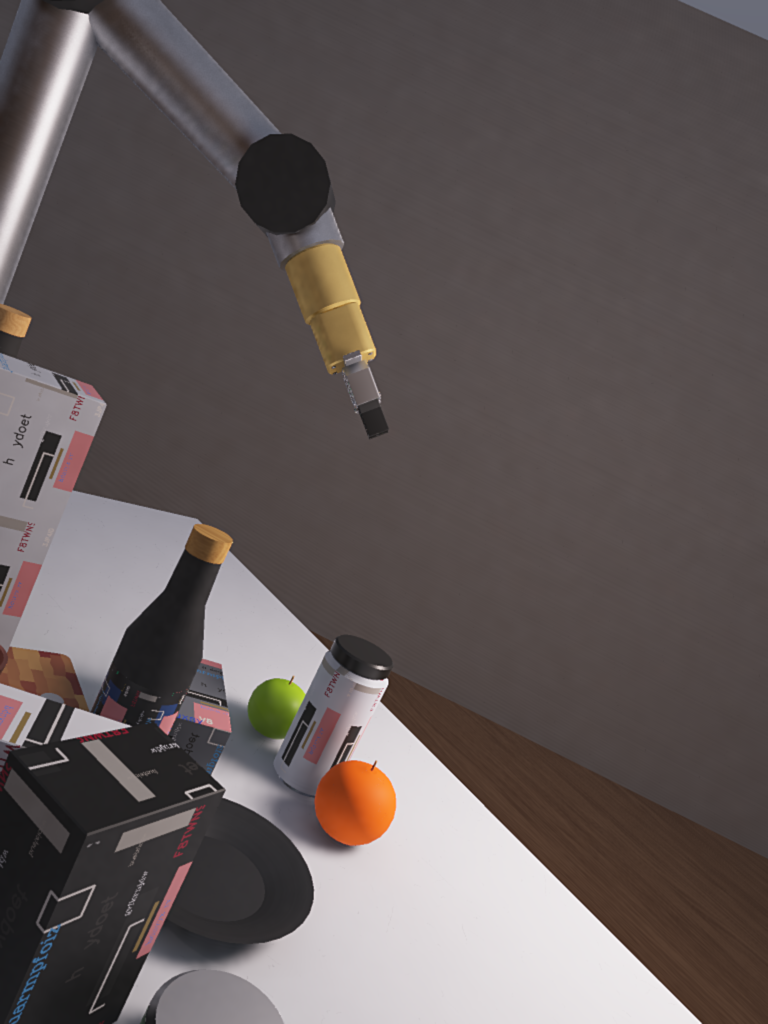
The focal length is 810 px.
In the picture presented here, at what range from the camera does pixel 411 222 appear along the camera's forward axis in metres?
2.84

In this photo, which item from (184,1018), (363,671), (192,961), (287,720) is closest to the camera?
(184,1018)

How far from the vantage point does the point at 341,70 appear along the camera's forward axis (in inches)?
110.16

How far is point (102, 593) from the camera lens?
0.98 m

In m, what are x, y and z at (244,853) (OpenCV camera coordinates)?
(-0.109, 0.268, 0.632)

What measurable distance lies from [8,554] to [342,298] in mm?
405

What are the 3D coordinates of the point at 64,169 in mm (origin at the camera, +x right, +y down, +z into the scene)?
(-1173, -1257, 2957)

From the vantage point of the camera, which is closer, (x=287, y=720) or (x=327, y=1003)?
(x=327, y=1003)

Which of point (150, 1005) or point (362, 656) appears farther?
point (362, 656)

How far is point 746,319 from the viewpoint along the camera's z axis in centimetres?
274.9

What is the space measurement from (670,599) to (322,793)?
8.047 feet

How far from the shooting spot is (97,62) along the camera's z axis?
2893 millimetres

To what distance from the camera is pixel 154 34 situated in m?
0.76

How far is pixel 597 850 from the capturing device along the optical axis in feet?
7.95

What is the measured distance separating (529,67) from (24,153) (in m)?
2.43

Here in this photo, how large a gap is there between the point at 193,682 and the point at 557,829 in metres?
2.01

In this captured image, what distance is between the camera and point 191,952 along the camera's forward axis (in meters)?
0.53

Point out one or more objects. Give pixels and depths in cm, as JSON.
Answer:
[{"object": "box", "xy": [92, 867], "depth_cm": 36.6}]
